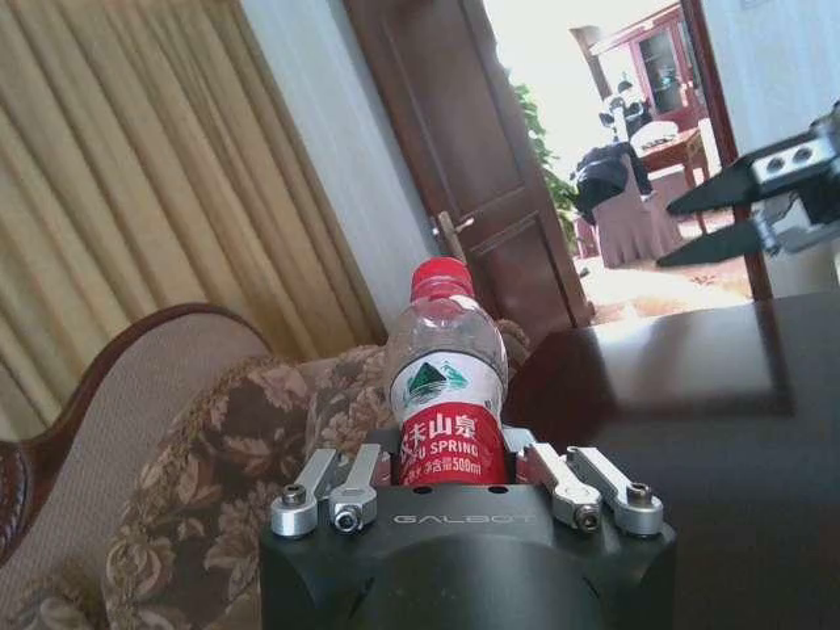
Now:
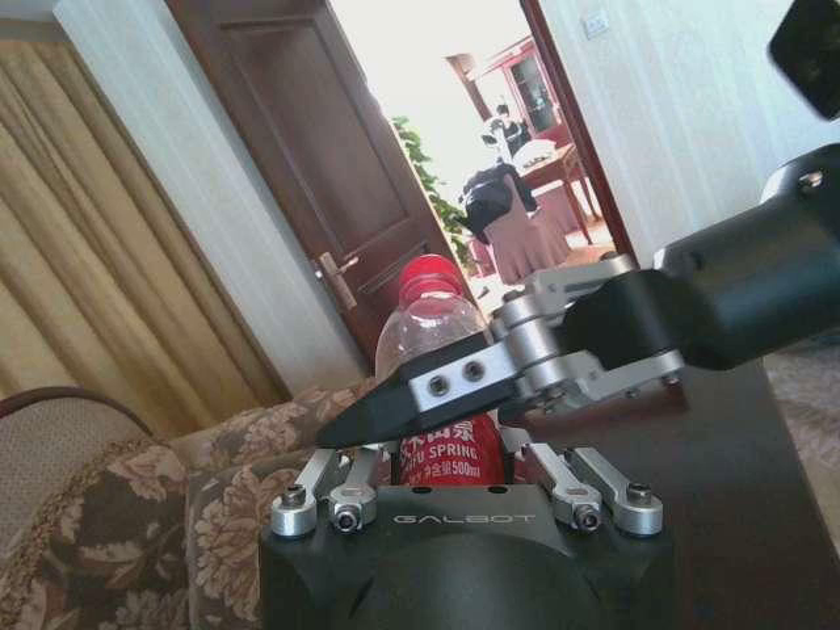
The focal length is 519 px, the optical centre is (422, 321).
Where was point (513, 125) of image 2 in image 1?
[635, 104]
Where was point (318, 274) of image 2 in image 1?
[434, 231]
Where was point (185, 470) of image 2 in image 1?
[307, 389]
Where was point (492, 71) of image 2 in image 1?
[618, 46]
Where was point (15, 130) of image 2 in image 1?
[182, 78]
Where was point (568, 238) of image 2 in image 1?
[681, 226]
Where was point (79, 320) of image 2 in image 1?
[217, 252]
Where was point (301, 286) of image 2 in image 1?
[415, 241]
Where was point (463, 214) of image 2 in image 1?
[574, 191]
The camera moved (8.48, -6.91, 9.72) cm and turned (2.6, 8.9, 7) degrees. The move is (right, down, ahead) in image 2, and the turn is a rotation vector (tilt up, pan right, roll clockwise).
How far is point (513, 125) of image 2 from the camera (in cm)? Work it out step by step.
Same point in image 1: (635, 104)
Lens distortion: small
Without the rotation = (635, 104) rotated by (-2.6, -8.9, -7) degrees = (519, 122)
Disparity in x = 519 - 513 = 6 px, too small to triangulate
Depth ~ 553.7 cm
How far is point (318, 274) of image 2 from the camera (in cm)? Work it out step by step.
Same point in image 1: (434, 231)
Lens distortion: small
Without the rotation = (434, 231) rotated by (-2.6, -8.9, -7) degrees = (344, 258)
Disparity in x = 344 - 318 = 26 px
Pixels from centre = 344 - 422 = -78 px
Depth = (focal length * move right - pixels from centre * move ahead) / disparity = (519 * 8.48 - (-78) * 9.72) / 26 = (4401.12 - (-758.16)) / 26 = 5159.28 / 26 = 198.4 cm
